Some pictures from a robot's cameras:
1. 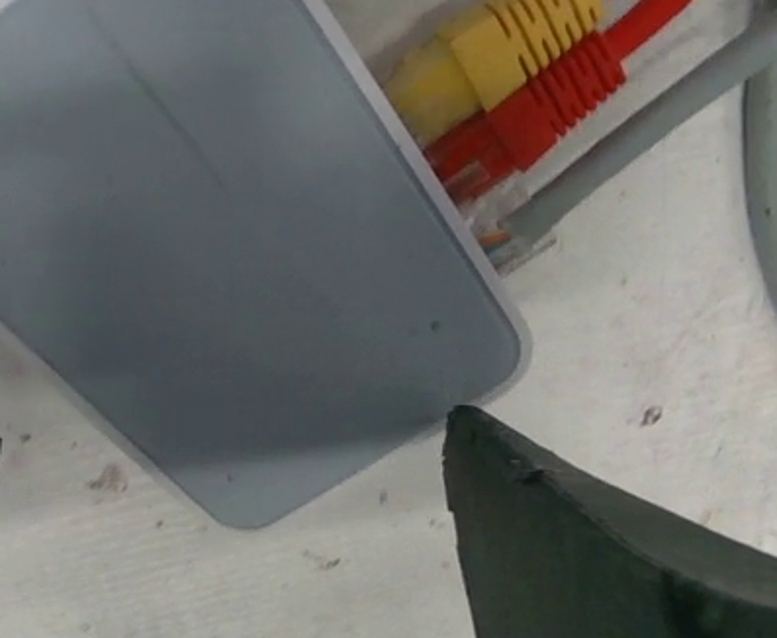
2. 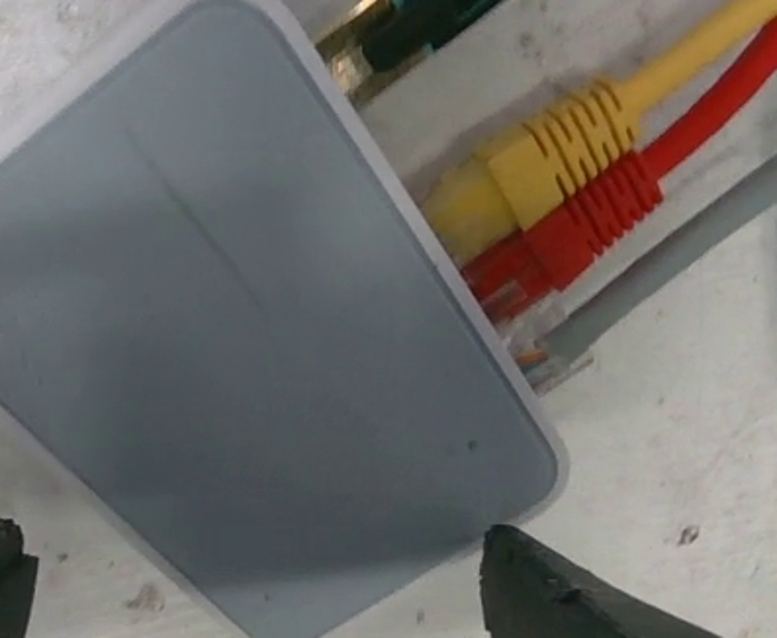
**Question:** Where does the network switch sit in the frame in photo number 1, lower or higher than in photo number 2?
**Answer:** Higher.

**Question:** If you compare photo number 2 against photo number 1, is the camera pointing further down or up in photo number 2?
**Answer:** Up.

